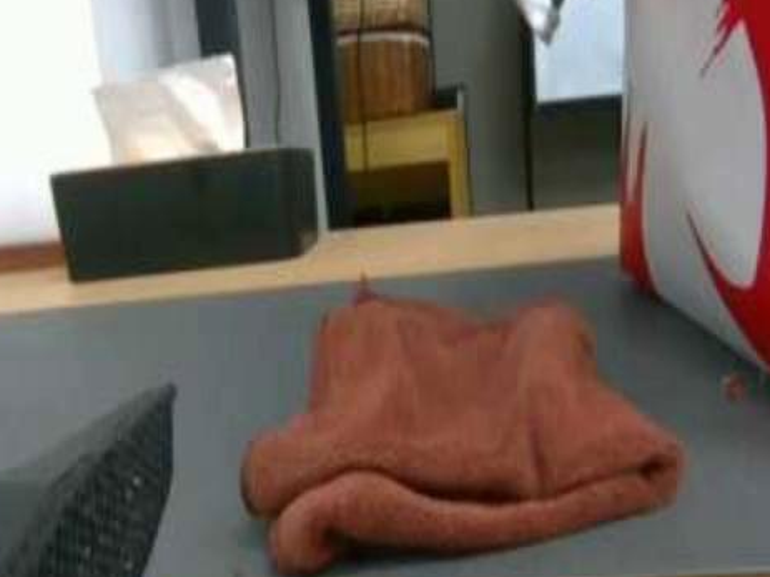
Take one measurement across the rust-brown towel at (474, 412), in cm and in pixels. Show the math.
Physical size: about 12.3 cm
Opposite edges: (250, 442), (621, 393)
Size in the image = sqrt((621 - 250)^2 + (442 - 393)^2) = 374 px
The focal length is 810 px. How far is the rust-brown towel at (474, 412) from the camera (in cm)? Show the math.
Depth = focal length * physical size / size in the image = 810 * 12.3 / 374 = 26.6 cm
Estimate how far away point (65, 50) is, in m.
0.873
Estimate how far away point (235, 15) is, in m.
1.019
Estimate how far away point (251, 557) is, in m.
0.250
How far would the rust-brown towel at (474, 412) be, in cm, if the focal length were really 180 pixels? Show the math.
Depth = focal length * physical size / size in the image = 180 * 12.3 / 374 = 5.9 cm
